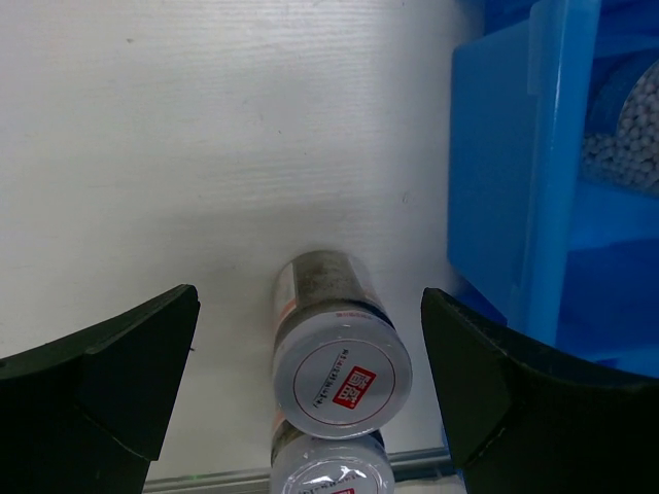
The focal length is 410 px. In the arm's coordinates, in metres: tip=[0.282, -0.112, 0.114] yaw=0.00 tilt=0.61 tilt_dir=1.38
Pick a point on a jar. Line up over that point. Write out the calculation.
Jar: pixel (342, 365)
Going straight down, the gripper lands at: (292, 230)
Error right in the picture ≈ 0.015 m
Error up in the picture ≈ -0.036 m
Picture right, in the arm's axes = (cos(yaw), sin(yaw)) = (cos(0.00), sin(0.00)) = (1.000, 0.000)
Picture up, in the arm's axes = (-sin(yaw), cos(yaw)) = (0.000, 1.000)
Move = error right × picture right + error up × picture up = 0.015 × (1.000, 0.000) + (-0.036) × (0.000, 1.000) = (0.015, -0.036) m
Target = tip + move = (0.282, -0.112) + (0.015, -0.036) = (0.297, -0.148) m
Length of the move = √(0.015² + (-0.036)²) = 0.039 m
Lined up to begin with (within 0.02 m)? 0.039 ≥ 0.02, so no
